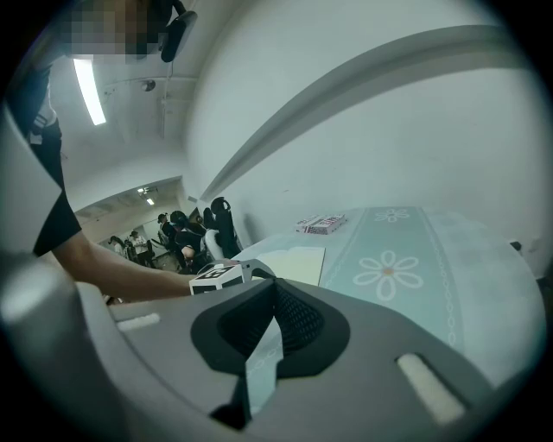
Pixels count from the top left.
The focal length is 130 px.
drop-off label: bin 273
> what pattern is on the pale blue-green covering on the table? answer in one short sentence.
it has white flower outlines on it.
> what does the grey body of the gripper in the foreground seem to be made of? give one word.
plastic
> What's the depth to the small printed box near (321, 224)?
The small printed box near (321, 224) sits about 60 cm away.
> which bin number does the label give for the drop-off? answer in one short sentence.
the label says bin 273.
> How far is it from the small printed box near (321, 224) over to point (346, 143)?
About 50 cm, straight-line.
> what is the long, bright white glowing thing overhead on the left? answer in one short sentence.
it's a ceiling light.
